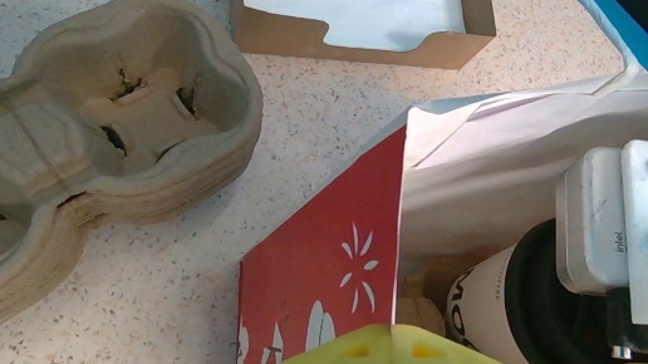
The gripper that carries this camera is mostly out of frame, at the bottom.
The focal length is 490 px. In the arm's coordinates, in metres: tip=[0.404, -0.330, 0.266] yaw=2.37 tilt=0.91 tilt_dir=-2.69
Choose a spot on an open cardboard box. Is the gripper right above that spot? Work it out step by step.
Open cardboard box: pixel (284, 33)
Where the gripper would land: (234, 355)
Error right in the image ≈ 0.005 m
Error up in the image ≈ 0.217 m
Image right, in the arm's axes = (cos(yaw), sin(yaw)) = (cos(2.37), sin(2.37)) = (-0.717, 0.697)
Image up, in the arm's axes = (-sin(yaw), cos(yaw)) = (-0.697, -0.717)
Move = error right * image right + error up * image up = 0.005 * (-0.717, 0.697) + 0.217 * (-0.697, -0.717) = (-0.155, -0.152) m
New position = tip + move = (0.404, -0.330) + (-0.155, -0.152) = (0.249, -0.482) m
Distance to move = sqrt((-0.155)^2 + (-0.152)^2) = 0.217 m
Lined up (within 0.02 m)? 0.217 >= 0.02, so no
